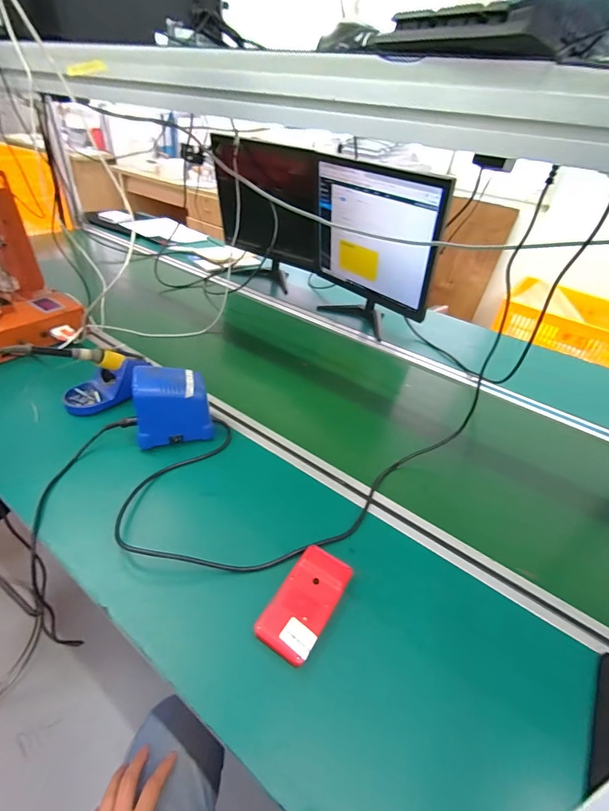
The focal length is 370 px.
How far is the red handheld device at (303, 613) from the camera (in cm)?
42.1
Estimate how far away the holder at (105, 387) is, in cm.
65.2
